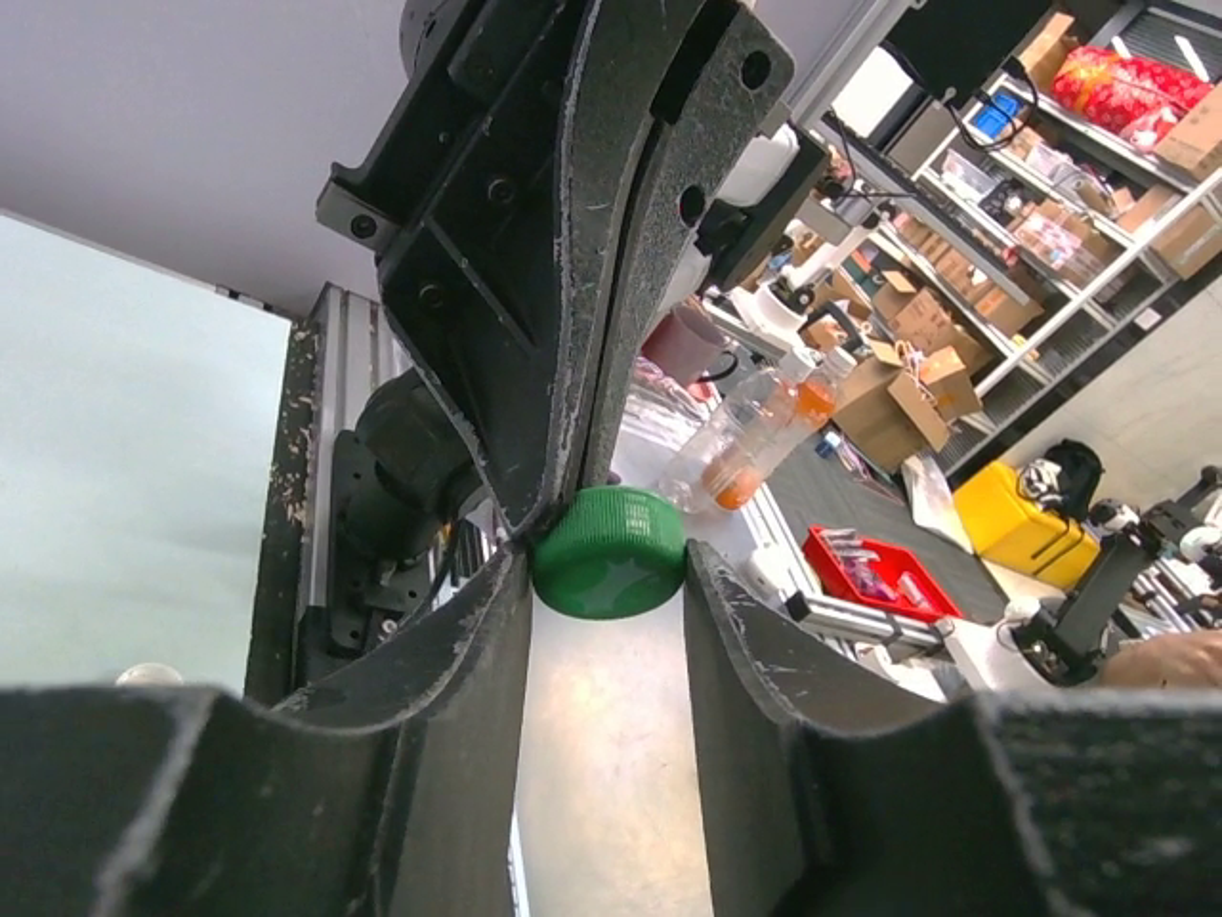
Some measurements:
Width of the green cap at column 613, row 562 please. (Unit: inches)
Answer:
Close to 1.1 inches.
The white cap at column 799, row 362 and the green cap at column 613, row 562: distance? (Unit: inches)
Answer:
Approximately 25.3 inches.
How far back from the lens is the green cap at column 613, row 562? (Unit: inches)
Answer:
Its depth is about 5.2 inches.
